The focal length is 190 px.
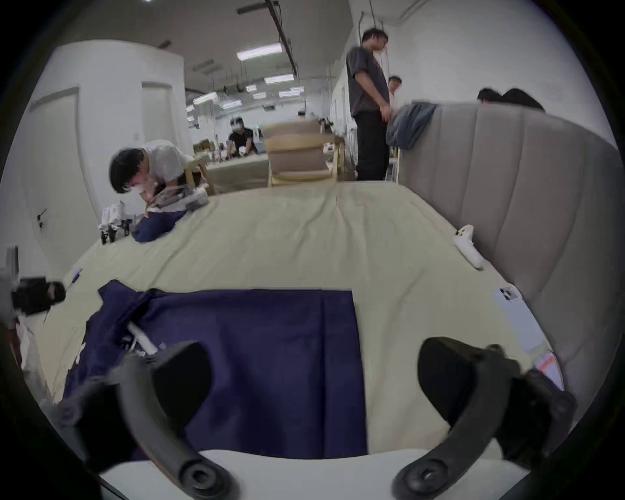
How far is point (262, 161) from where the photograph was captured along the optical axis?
170.7cm

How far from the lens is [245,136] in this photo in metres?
2.599

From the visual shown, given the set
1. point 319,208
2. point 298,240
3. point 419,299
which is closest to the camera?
point 419,299

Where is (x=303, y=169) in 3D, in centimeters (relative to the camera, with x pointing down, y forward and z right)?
(-55.8, 118.7, -5.9)

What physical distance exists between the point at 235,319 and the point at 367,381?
0.662 ft

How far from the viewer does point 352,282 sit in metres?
0.315

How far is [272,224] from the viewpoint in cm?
51.4

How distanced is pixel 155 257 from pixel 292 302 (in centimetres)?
47.3

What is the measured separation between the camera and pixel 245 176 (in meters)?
1.789

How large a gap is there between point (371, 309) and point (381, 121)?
1.376 metres

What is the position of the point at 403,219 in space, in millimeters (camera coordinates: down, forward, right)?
(-89, 489, 261)

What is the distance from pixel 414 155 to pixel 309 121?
2.107 ft

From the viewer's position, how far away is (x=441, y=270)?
1.030 feet

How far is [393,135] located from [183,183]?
4.062 feet

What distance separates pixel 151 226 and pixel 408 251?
2.708 feet

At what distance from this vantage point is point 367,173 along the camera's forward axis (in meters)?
1.314

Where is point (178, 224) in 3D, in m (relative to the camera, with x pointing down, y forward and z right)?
(-0.102, 0.597, -0.523)

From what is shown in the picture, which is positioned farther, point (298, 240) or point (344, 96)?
point (344, 96)

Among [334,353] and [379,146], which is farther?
[379,146]

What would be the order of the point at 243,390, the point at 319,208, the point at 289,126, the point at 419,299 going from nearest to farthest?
1. the point at 243,390
2. the point at 419,299
3. the point at 319,208
4. the point at 289,126

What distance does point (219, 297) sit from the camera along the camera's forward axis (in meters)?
0.279

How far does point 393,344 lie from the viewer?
21.1cm

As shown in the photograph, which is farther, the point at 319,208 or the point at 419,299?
the point at 319,208
